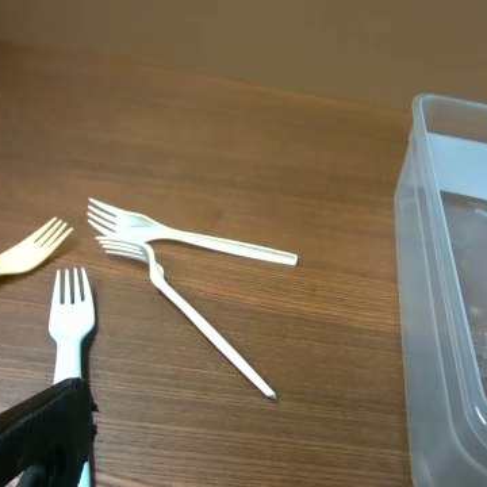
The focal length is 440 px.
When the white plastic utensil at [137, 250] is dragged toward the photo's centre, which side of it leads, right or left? right
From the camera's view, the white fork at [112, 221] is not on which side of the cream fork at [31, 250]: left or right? left
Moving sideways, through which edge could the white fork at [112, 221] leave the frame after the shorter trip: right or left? left
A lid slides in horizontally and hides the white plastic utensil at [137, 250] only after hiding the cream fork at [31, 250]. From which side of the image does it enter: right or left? left
